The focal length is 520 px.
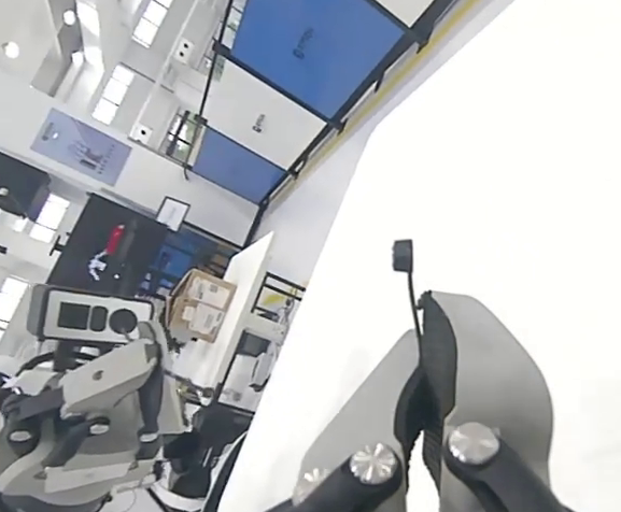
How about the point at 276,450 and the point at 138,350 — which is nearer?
the point at 138,350

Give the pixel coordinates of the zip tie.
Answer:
(410,295)

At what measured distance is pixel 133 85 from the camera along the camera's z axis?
6203 mm

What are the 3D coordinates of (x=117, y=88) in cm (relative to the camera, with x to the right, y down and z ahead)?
(-189.9, -171.8, 620.1)

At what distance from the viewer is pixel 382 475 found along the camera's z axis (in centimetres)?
7.4

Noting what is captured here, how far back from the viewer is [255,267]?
1688 millimetres

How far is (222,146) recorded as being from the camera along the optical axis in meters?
4.94

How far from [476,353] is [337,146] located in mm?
4003

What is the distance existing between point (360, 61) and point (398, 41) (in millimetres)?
370

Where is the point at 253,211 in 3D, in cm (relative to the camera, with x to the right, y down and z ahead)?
(-48.3, -43.5, 551.8)

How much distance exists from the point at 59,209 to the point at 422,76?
369.9 cm

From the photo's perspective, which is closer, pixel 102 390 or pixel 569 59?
pixel 102 390

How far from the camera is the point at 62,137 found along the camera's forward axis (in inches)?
183.78

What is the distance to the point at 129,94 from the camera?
6192mm

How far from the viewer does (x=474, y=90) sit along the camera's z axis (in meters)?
0.45

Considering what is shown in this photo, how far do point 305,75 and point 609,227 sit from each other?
12.694ft

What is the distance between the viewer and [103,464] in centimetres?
28.0

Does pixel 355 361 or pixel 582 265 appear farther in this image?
pixel 355 361
